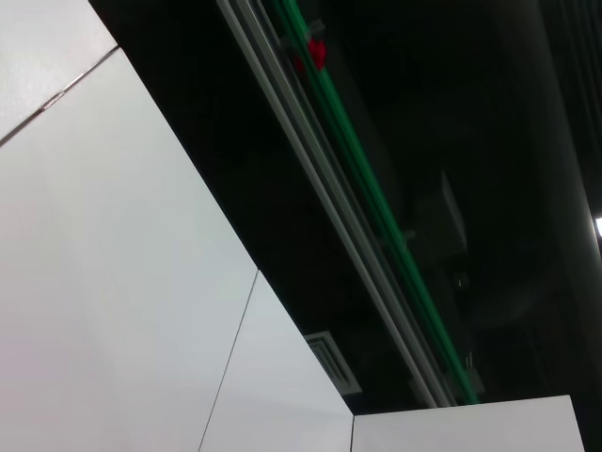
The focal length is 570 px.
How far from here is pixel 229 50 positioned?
2315mm

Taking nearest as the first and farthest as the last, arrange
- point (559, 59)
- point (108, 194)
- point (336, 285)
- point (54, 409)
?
1. point (54, 409)
2. point (108, 194)
3. point (559, 59)
4. point (336, 285)

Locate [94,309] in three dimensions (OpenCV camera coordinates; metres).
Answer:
(-0.215, 0.087, 0.621)

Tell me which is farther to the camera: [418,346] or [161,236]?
[418,346]

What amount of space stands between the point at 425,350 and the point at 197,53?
1882 millimetres

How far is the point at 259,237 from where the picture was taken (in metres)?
2.87

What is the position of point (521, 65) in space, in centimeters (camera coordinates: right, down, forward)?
(91.4, -65.9, 233.2)

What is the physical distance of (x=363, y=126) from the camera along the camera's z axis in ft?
8.51

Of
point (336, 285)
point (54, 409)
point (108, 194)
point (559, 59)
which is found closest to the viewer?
point (54, 409)

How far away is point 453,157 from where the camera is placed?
103.32 inches

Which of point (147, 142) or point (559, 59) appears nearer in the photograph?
point (147, 142)

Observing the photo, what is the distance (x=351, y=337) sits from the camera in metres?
3.16

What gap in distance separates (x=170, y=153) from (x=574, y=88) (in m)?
2.09

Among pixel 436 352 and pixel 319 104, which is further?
pixel 436 352

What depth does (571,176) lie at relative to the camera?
8.471 ft

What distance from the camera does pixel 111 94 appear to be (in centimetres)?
75.2

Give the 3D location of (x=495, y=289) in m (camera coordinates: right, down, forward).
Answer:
(1.056, 0.321, 3.040)

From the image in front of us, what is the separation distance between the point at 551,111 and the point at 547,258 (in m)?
0.80

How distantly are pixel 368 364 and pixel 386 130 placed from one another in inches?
54.82

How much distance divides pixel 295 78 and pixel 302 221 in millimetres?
714

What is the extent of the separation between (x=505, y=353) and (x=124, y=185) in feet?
10.01

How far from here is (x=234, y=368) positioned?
32.92 inches

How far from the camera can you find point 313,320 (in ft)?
10.34
